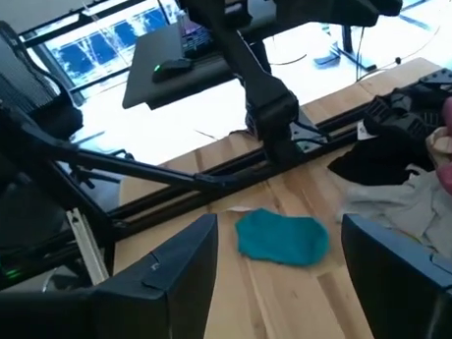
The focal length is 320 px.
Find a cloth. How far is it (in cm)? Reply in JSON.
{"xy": [413, 206], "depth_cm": 44.6}
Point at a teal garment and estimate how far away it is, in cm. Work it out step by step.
Location: (280, 239)
Edge pixels: (277, 262), (285, 216)
Apparent span = √((285 − 277)² + (262 − 216)²) = 47 px
Real span ≈ 7.6 cm
Distance = focal length × real span ÷ apparent span = 320 × 7.6 ÷ 47 = 51.7 cm
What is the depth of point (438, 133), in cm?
47.7
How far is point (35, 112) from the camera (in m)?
2.100
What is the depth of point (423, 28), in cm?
258.9
